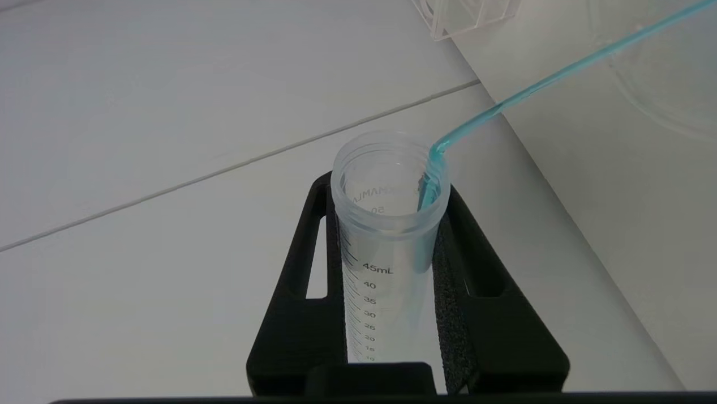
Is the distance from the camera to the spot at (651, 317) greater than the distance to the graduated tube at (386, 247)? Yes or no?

Yes

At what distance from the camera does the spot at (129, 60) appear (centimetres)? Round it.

48 cm

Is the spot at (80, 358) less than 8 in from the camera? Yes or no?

No

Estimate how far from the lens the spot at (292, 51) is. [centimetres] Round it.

46 cm

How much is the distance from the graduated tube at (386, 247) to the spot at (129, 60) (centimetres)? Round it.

54 cm

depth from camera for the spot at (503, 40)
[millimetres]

339 mm

